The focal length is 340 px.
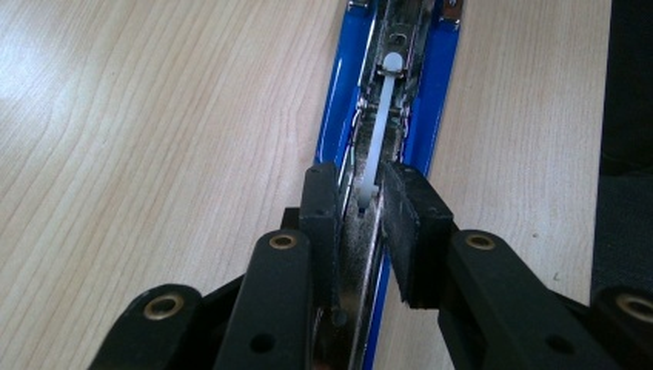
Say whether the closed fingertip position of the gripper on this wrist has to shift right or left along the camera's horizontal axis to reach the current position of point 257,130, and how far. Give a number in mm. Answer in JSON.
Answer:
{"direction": "left", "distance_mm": 42}

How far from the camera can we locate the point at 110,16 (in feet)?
0.600

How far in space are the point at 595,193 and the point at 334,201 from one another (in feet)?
0.421

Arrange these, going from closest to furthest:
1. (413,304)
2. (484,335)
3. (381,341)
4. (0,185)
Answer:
(484,335), (413,304), (381,341), (0,185)

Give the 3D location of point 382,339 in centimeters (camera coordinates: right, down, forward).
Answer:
(2.2, 6.0, 12.9)

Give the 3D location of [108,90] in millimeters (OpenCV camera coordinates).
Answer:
(-111, -48, 169)

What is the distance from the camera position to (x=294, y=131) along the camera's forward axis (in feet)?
0.516

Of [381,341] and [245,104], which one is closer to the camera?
[381,341]

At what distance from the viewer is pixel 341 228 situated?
0.095m

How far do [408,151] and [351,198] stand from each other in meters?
0.024

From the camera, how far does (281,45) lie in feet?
0.566

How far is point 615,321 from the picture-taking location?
0.055 meters

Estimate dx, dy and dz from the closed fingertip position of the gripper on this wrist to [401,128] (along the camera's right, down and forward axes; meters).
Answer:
(0.015, -0.021, 0.001)

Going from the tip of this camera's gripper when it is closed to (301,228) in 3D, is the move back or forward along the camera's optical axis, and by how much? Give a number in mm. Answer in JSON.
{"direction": "back", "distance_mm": 34}

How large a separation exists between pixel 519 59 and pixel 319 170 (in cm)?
13.1

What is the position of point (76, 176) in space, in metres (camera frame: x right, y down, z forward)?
(-0.117, -0.004, 0.155)

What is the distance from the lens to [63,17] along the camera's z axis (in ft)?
0.604

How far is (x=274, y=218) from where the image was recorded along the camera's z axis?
0.145 metres

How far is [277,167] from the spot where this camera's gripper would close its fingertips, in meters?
0.053

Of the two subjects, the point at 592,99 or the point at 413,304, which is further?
the point at 592,99

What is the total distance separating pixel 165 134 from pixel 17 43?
0.105 meters

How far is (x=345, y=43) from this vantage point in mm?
157

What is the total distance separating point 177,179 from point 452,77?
0.139m

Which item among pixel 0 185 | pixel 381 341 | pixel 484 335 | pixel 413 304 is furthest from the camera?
pixel 0 185

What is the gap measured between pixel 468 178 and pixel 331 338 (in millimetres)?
96

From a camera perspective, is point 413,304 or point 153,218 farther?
point 153,218

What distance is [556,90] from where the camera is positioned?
159 millimetres
